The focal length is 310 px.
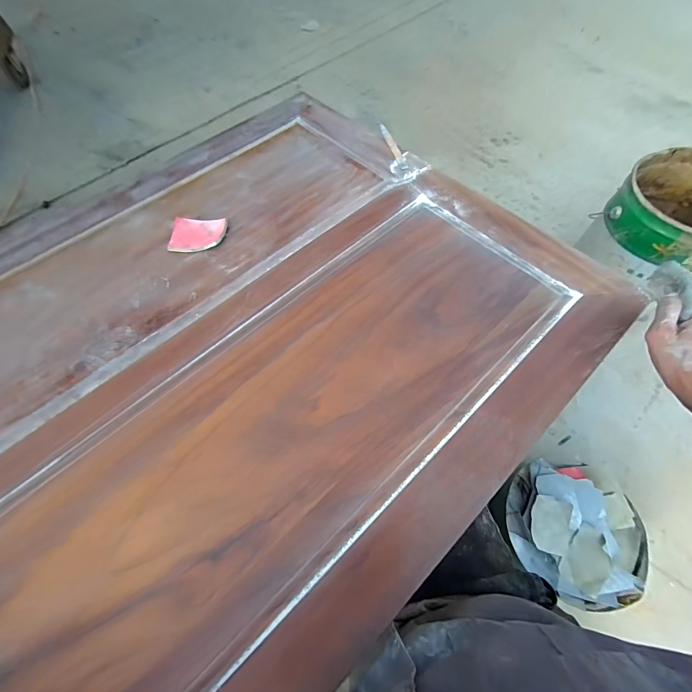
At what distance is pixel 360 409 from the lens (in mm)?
430

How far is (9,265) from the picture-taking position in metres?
0.575

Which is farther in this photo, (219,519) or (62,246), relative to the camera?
(62,246)

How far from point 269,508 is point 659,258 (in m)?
0.931

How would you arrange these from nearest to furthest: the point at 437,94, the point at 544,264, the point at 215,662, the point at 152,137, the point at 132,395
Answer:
the point at 215,662
the point at 132,395
the point at 544,264
the point at 152,137
the point at 437,94

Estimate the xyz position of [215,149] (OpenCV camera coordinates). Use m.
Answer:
(-0.295, -0.446, 0.703)

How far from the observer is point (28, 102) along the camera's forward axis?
50.08 inches

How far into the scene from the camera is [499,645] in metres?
0.260

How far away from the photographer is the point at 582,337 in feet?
1.527

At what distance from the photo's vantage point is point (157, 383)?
457mm

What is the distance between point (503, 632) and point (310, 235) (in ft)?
1.932

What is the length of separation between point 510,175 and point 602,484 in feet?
3.644

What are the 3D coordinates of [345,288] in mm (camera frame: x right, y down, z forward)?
(0, -96, 515)

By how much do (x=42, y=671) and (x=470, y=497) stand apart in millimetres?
489

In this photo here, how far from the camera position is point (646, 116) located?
134.4 cm

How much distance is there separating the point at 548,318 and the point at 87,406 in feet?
2.293

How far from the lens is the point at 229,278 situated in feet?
1.759

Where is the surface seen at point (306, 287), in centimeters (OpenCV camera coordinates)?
(-6.6, -9.9, 52.7)

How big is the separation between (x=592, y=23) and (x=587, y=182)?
1.227 m

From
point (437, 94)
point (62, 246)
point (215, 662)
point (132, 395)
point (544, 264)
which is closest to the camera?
point (215, 662)

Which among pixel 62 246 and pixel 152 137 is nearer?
pixel 62 246

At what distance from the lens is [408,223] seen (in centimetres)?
57.8
